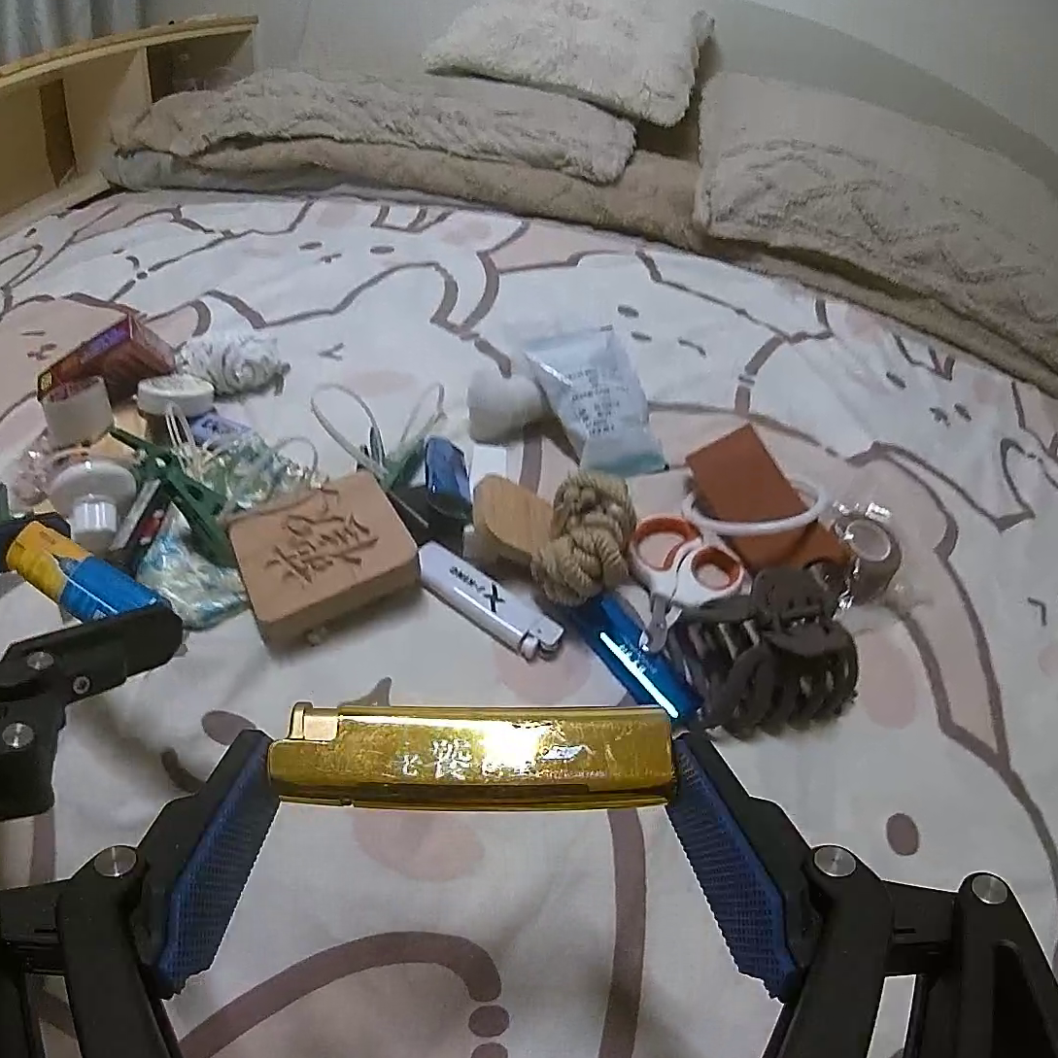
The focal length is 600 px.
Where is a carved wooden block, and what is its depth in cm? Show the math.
Position in the image: (324, 561)
Edge pixels: (245, 589), (404, 525)
Apparent span = √((404 − 245)² + (589 − 525)²) = 171 px
Actual span ≈ 7.4 cm
Distance from the camera = focal length × actual span / apparent span = 600 × 7.4 / 171 = 26.0 cm
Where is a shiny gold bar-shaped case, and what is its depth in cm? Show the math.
Position in the image: (470, 757)
Edge pixels: (471, 810), (472, 707)
Apparent span = √((472 − 471)² + (810 − 707)²) = 103 px
Actual span ≈ 2.0 cm
Distance from the camera = focal length × actual span / apparent span = 600 × 2.0 / 103 = 11.7 cm
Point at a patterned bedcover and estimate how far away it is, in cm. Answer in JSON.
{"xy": [470, 935], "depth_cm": 17.6}
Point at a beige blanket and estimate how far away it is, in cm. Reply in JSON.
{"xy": [859, 196], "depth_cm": 50.8}
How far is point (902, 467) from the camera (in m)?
0.352
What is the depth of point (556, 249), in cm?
53.3
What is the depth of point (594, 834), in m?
0.201
